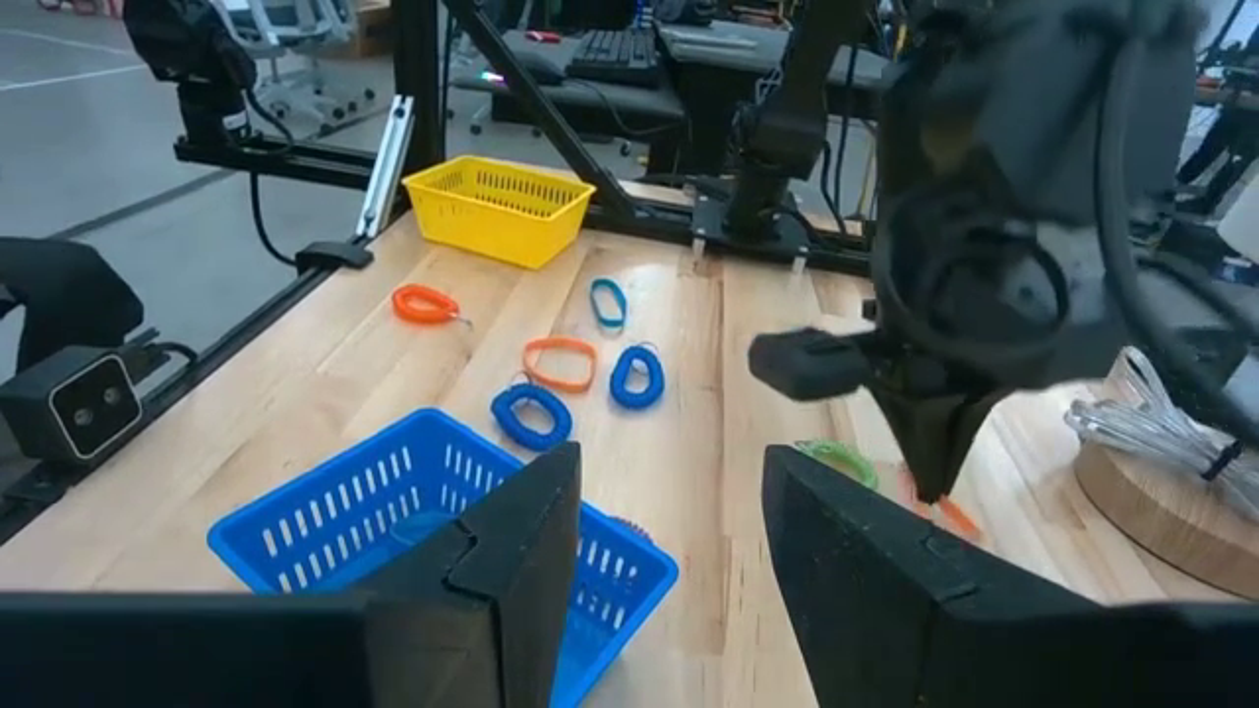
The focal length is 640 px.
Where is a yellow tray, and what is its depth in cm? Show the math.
Location: (508, 219)
Edges: (406, 187), (580, 230)
Apparent size = sqrt((580 - 406)**2 + (230 - 187)**2) = 179 px
Physical size ~ 16.5 cm
Distance = focal length * physical size / apparent size = 640 * 16.5 / 179 = 59.0 cm
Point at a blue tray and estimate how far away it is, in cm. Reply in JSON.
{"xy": [303, 539], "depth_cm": 27.8}
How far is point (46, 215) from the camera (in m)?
2.27
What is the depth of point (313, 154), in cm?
72.5
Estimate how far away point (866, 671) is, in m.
0.07
